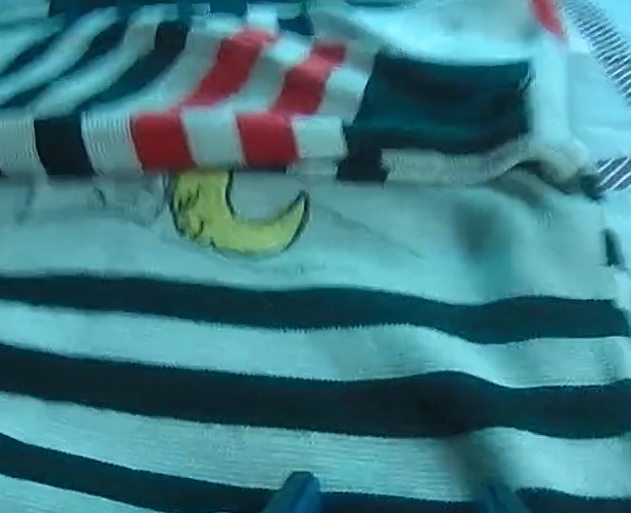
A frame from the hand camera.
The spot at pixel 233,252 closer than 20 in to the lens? Yes
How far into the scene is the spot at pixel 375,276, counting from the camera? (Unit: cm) 22.9 cm
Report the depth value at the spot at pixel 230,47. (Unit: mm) 316 mm
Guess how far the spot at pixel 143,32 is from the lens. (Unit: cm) 33.0 cm
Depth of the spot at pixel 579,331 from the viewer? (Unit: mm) 202 mm
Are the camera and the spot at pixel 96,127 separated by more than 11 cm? Yes
